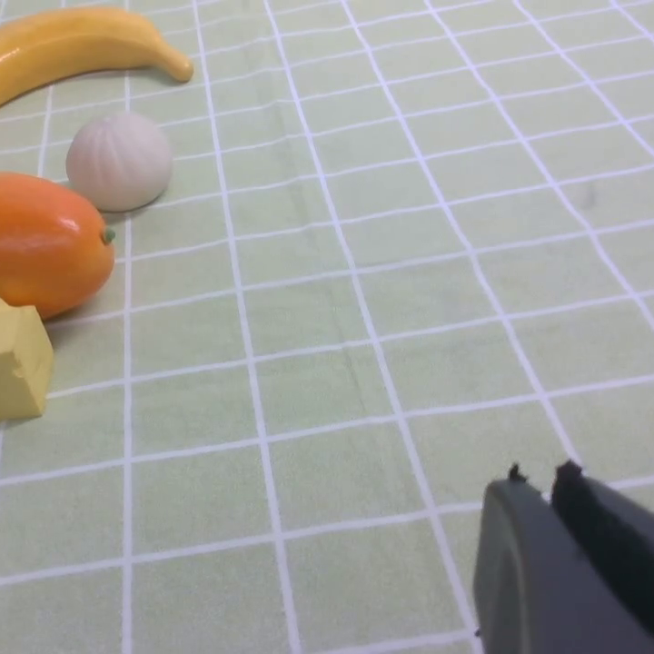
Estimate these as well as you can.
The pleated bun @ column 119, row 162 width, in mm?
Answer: 53 mm
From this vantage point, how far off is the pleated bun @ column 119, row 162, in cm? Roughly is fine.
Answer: 39 cm
